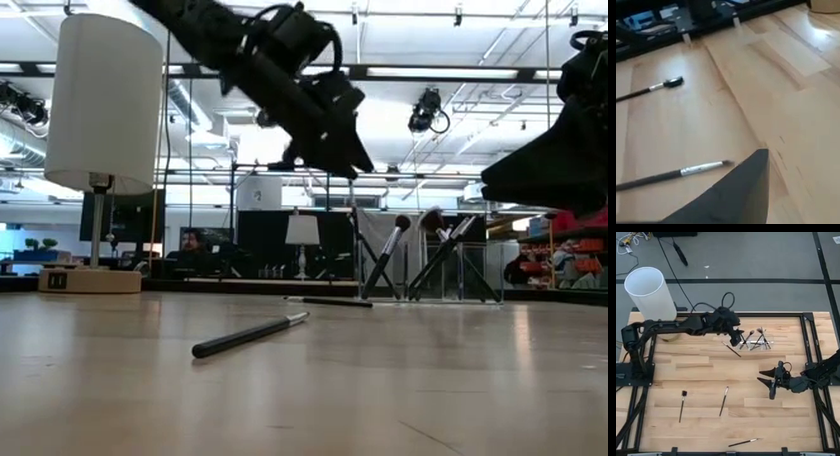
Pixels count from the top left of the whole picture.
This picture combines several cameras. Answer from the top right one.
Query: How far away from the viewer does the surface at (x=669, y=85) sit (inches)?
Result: The estimated depth of the surface at (x=669, y=85) from the camera is 18.4 inches.
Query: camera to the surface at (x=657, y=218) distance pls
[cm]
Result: The camera is separated from the surface at (x=657, y=218) by 26.0 centimeters.
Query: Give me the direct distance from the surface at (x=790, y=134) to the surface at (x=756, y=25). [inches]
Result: Taking depth into account, the surface at (x=790, y=134) and the surface at (x=756, y=25) are 14.4 inches apart.
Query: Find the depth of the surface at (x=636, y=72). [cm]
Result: Along the camera's viewing axis, the surface at (x=636, y=72) is 55.5 centimeters out.
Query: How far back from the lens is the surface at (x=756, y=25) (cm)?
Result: The range from the camera to the surface at (x=756, y=25) is 60.0 centimeters.
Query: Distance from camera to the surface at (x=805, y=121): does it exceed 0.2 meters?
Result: Yes.
